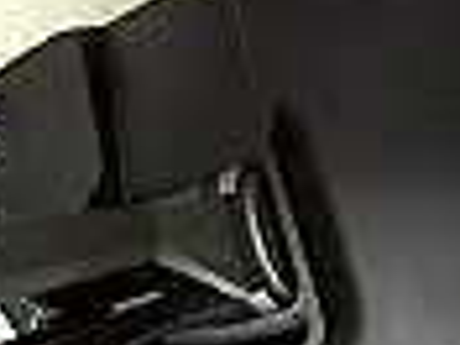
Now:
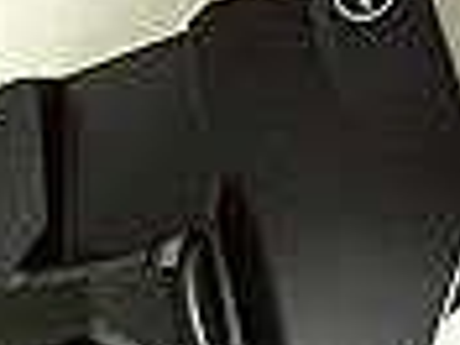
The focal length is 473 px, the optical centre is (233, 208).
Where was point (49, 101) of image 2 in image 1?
[92, 51]
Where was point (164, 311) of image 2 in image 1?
[228, 239]
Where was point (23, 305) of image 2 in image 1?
[92, 231]
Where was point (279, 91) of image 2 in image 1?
[326, 7]
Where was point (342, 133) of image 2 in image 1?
[397, 43]
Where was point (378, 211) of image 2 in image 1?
[442, 123]
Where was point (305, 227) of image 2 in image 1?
[364, 147]
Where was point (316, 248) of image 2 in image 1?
[376, 167]
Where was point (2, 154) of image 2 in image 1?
[53, 107]
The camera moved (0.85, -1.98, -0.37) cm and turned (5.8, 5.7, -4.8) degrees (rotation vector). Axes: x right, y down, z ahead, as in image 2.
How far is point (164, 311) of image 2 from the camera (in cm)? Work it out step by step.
Same point in image 1: (228, 239)
Lens distortion: small
Corrected for the turn = (228, 239) rotated by (-5.8, -5.7, 4.8) degrees = (176, 285)
Shift in y = 285 - 311 = -26 px
Pixels from centre = 285 - 208 = 77 px
Depth = (focal length * move down - pixels from centre * move ahead) / shift = (473 * (-1.98) - 77 * (-0.37)) / (-26) = (-936.54 - (-28.49)) / (-26) = -908.05 / (-26) = 34.9 cm
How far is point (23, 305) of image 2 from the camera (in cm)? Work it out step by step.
Same point in image 1: (92, 231)
Lens distortion: small
Corrected for the turn = (92, 231) rotated by (-5.8, -5.7, 4.8) degrees = (34, 267)
Shift in y = 267 - 305 = -38 px
Pixels from centre = 267 - 208 = 59 px
Depth = (focal length * move down - pixels from centre * move ahead) / shift = (473 * (-1.98) - 59 * (-0.37)) / (-38) = (-936.54 - (-21.83)) / (-38) = -914.71 / (-38) = 24.1 cm
